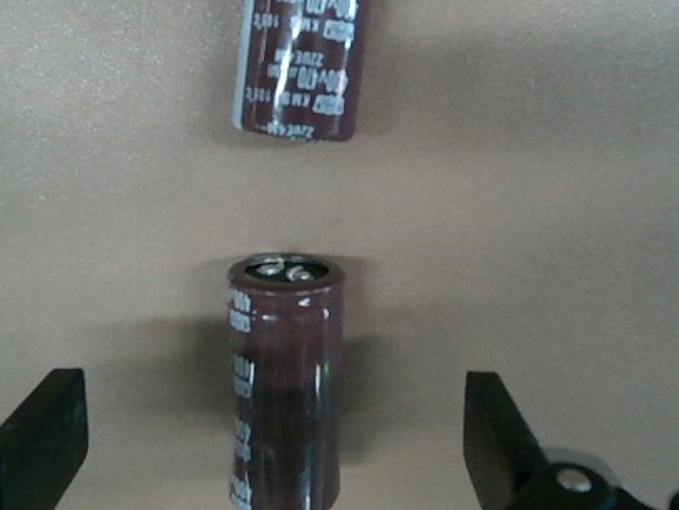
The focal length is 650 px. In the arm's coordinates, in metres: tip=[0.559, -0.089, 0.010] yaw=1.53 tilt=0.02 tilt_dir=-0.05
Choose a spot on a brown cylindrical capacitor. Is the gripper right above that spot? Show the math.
Brown cylindrical capacitor: pixel (286, 296)
Where the gripper would land: (275, 406)
Offset right in the image: about 0.004 m
Offset up in the image: about 0.032 m
Image right, in the arm's axes = (cos(yaw), sin(yaw)) = (cos(1.53), sin(1.53)) = (0.041, 0.999)
Image up, in the arm's axes = (-sin(yaw), cos(yaw)) = (-0.999, 0.041)
Move = offset right * image right + offset up * image up = 0.004 * (0.041, 0.999) + 0.032 * (-0.999, 0.041) = (-0.032, 0.005) m
New position = tip + move = (0.559, -0.089) + (-0.032, 0.005) = (0.527, -0.084) m
Length of the move = sqrt((-0.032)^2 + 0.005^2) = 0.032 m
Lined up (within 0.02 m)? 0.032 >= 0.02, so no
